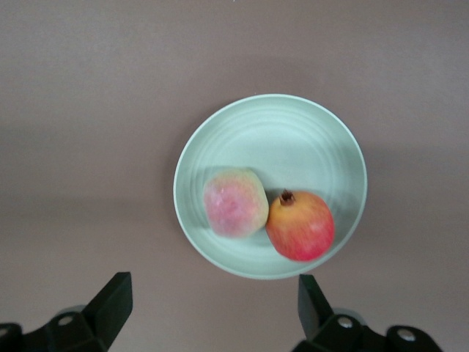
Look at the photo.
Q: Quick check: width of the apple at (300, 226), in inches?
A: 2.9 in
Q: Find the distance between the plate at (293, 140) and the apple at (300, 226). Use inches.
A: 4.1 in
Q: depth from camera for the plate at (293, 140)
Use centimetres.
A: 33.6 cm
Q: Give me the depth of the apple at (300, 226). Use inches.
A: 11.5 in
